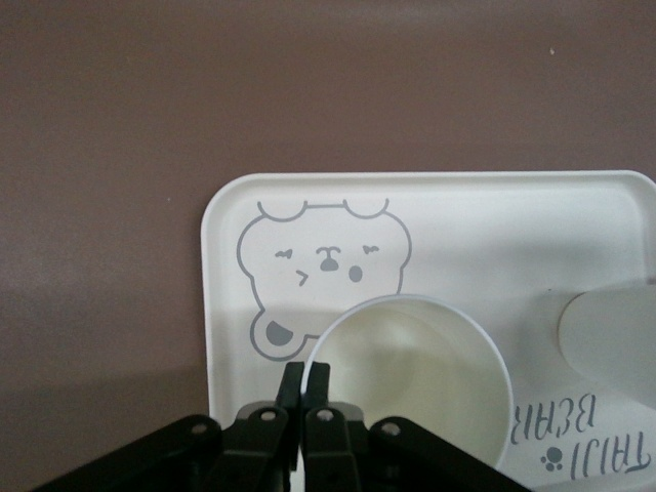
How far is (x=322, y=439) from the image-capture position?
0.341 ft

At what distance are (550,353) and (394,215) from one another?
138 mm

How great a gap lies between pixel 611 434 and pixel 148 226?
1.052ft

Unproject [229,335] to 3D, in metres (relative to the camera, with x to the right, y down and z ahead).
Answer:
(-0.056, 0.047, 0.217)

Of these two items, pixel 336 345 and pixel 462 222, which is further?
pixel 462 222

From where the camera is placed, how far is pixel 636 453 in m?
0.266

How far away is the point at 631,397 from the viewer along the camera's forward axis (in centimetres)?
21.6

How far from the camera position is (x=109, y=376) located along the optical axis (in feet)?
0.678

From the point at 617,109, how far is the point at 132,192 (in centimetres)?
33.0

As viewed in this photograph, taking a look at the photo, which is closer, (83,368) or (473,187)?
(83,368)

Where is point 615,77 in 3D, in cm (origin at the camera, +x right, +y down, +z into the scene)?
(20.6, -12.6, 28.6)

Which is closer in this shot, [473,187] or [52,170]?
[52,170]

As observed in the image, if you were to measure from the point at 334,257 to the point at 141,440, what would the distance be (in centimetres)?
14.5

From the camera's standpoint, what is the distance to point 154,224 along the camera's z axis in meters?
0.217

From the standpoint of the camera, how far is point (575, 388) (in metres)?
0.259

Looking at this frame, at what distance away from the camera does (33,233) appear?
8.05 inches

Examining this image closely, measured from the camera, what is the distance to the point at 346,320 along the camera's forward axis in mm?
215

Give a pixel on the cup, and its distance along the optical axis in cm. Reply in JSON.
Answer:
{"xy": [410, 379], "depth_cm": 20.3}
